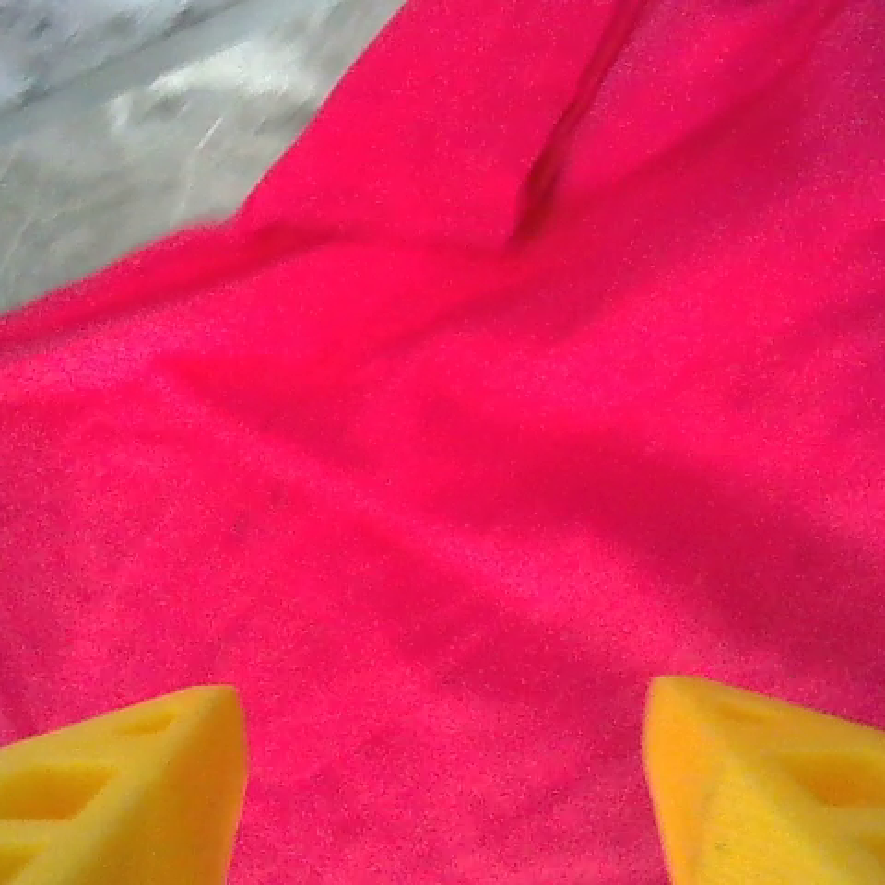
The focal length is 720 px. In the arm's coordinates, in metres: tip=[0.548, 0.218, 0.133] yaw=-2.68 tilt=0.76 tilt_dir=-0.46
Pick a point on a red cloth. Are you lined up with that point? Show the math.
Red cloth: pixel (596, 369)
Where the gripper would land if it went straight down: (655, 626)
Gap right in the picture ≈ -0.009 m
Gap up in the picture ≈ 0.068 m
Picture right, in the arm's axes = (cos(yaw), sin(yaw)) = (cos(-2.68), sin(-2.68)) = (-0.895, -0.445)
Picture up, in the arm's axes = (-sin(yaw), cos(yaw)) = (0.445, -0.895)
Move = gap right × picture right + gap up × picture up = -0.009 × (-0.895, -0.445) + 0.068 × (0.445, -0.895) = (0.038, -0.057) m
New position = tip + move = (0.548, 0.218) + (0.038, -0.057) = (0.586, 0.161) m
Distance to move = √(0.038² + (-0.057)²) = 0.069 m
Lined up (within 0.02 m)? 0.069 ≥ 0.02, so no
